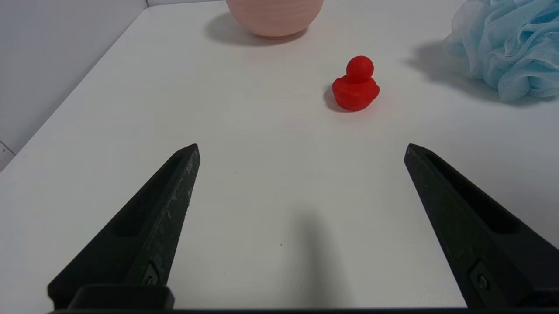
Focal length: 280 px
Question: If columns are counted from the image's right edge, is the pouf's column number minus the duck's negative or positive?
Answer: Negative

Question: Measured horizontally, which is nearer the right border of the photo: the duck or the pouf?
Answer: The pouf

